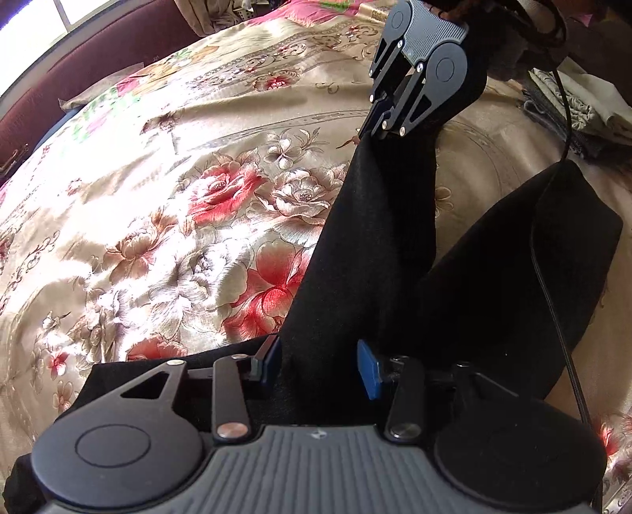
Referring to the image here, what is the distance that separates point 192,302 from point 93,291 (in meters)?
0.140

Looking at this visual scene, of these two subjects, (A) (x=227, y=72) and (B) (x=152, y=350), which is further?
(A) (x=227, y=72)

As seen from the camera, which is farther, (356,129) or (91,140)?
(91,140)

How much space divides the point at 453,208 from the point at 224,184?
0.230m

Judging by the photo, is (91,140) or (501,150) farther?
(91,140)

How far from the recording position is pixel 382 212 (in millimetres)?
171

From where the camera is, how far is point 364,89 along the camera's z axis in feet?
1.165

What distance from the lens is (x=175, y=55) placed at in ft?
2.145

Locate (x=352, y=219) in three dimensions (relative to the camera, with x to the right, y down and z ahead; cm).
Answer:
(2.0, -3.3, 17.4)

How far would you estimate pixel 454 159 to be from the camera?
0.265m

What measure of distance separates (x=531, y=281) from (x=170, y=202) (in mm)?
355

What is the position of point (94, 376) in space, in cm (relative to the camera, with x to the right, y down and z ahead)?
(-16.9, 7.7, 16.4)

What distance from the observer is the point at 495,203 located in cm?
21.4

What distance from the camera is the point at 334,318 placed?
153 millimetres

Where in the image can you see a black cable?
(550, 300)

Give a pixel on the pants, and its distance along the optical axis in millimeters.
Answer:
(379, 237), 166 millimeters

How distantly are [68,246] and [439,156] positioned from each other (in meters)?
0.471

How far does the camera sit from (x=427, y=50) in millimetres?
143

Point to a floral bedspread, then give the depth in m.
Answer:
(178, 206), 0.288 m

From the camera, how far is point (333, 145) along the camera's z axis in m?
0.295
